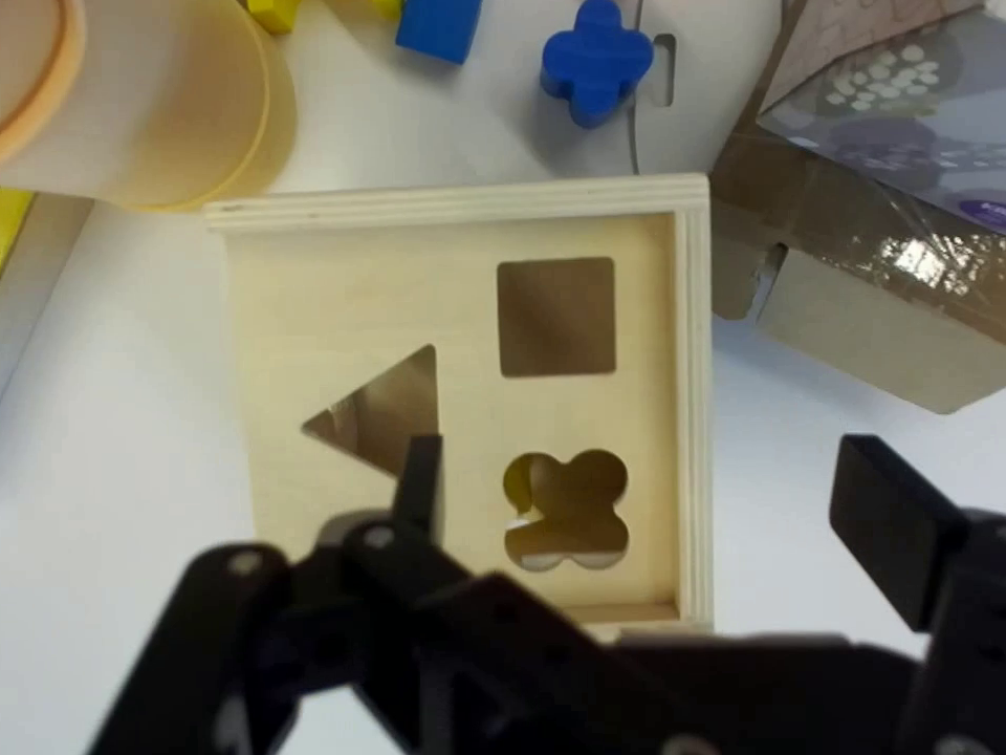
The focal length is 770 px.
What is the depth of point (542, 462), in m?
0.240
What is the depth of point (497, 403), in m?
0.225
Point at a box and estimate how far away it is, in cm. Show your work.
Location: (484, 316)
Edge pixels: (245, 424), (708, 400)
Apparent size = √((708 - 245)² + (424 - 400)²) = 464 px
Actual size ≈ 13.6 cm
Distance = focal length × actual size / apparent size = 770 × 13.6 / 464 = 22.6 cm
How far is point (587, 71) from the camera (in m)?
0.300
